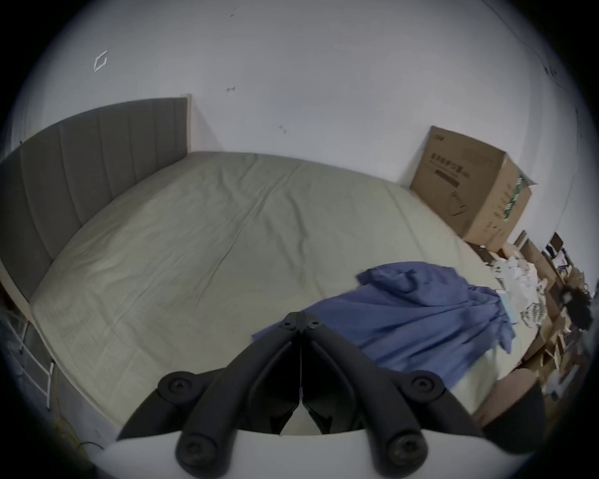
Distance of the spot at [299, 229] from camera < 700 millimetres? Reply YES or NO. YES
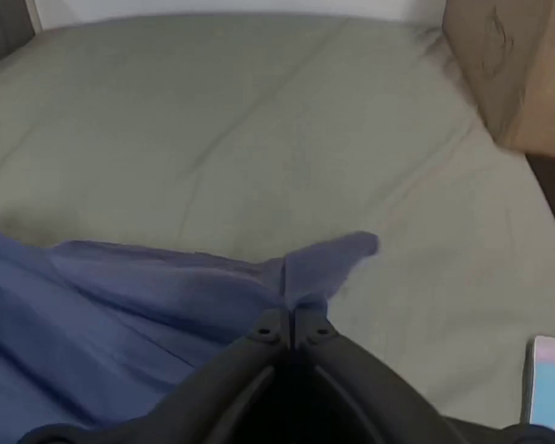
Distance of the spot at [141, 386] from camera < 550 millimetres? Reply YES or NO. YES
